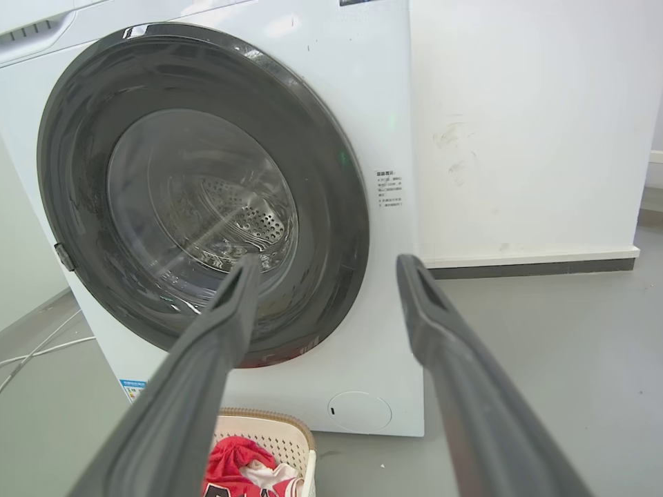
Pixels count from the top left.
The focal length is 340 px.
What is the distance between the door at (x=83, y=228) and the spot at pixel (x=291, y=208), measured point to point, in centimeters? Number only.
32.7
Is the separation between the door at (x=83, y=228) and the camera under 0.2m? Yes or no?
no
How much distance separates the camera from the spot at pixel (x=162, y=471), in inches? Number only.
2.2
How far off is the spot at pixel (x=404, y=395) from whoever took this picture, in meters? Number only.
0.587
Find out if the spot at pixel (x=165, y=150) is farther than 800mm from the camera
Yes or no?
no
